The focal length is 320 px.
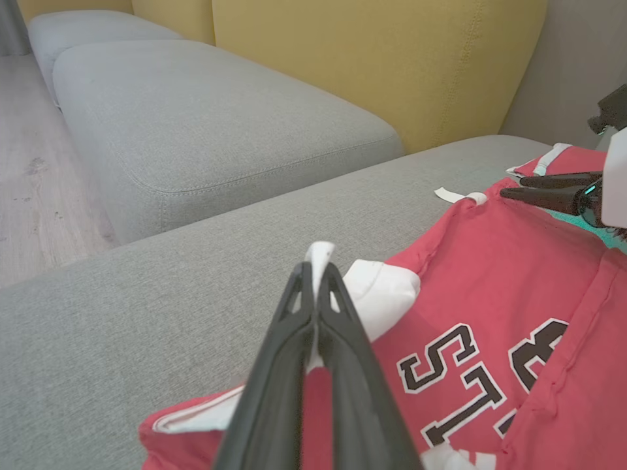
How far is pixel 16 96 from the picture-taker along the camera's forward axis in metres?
1.636

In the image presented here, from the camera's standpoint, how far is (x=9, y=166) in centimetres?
108.5

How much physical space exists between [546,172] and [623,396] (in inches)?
12.02

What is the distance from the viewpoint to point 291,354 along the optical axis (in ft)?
0.231

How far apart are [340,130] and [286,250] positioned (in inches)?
15.56

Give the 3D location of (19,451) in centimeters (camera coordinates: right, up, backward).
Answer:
(-15.3, -11.2, -15.1)

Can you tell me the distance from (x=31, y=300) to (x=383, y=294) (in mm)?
266

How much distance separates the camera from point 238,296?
0.788 feet

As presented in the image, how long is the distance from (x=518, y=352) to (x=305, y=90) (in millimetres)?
721

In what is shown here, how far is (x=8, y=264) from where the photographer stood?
2.405 ft

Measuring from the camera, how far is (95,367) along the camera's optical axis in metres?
0.190

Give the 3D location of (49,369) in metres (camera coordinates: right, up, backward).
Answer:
(-0.163, -0.084, -0.188)

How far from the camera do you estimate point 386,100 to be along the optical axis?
746 mm

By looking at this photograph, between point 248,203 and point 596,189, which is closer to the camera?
point 596,189

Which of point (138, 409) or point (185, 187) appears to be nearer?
point (138, 409)

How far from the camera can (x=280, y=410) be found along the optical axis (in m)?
0.059

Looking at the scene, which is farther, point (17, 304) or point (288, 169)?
point (288, 169)

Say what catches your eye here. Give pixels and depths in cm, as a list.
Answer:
- yellow backrest (354, 65): 79.0 cm
